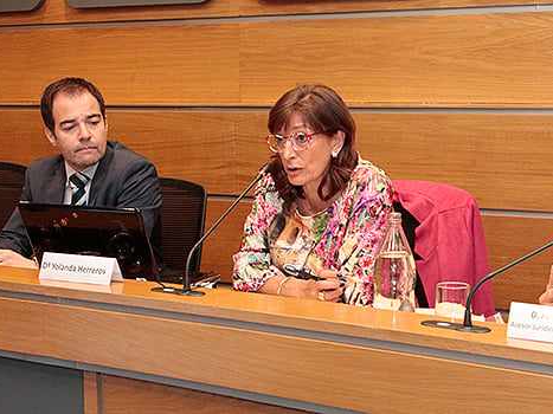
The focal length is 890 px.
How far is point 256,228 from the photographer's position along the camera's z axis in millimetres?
2583

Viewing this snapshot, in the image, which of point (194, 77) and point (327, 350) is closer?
point (327, 350)

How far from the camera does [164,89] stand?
372 centimetres

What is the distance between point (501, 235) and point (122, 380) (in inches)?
65.8

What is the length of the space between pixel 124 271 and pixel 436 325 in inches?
34.3

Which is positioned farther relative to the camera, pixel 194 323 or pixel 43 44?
pixel 43 44

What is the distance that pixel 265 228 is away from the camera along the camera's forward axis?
102 inches

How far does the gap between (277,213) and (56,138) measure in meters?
0.82

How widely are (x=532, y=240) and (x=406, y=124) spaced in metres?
0.61

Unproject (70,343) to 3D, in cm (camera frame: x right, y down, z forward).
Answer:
(-46, 30, 201)

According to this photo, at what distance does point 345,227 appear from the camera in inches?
96.1

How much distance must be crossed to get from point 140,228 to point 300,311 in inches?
19.9

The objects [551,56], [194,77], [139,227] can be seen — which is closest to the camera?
[139,227]

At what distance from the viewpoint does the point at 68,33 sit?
3877 millimetres

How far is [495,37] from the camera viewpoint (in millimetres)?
3071

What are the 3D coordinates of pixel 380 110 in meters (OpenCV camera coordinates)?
(0.39, -0.36, 3.31)

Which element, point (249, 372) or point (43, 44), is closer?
point (249, 372)

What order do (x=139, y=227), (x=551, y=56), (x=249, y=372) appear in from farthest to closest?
(x=551, y=56), (x=139, y=227), (x=249, y=372)

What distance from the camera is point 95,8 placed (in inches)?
150

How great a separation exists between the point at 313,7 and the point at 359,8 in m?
0.19

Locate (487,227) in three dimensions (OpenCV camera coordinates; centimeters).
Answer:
(76, 7, 319)

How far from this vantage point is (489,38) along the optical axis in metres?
3.08

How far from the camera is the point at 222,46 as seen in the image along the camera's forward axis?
11.7 feet
